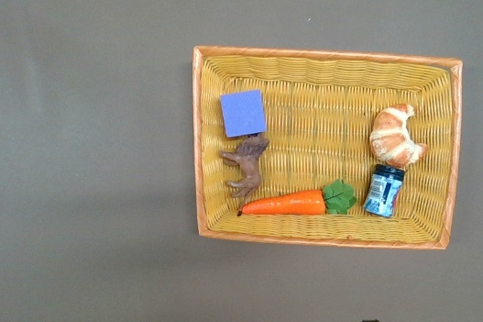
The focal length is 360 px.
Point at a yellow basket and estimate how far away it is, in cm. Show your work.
Pixel: (323, 97)
Edge pixels: (194, 142), (458, 153)
Span in pixels = √((458 − 194)² + (153 − 142)²) = 264 px
Real span ≈ 39.2 cm
Depth = focal length × real span / span in pixels = 360 × 39.2 / 264 = 53.5 cm
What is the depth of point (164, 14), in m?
0.562
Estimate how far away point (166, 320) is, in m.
0.626
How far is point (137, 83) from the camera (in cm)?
57.6
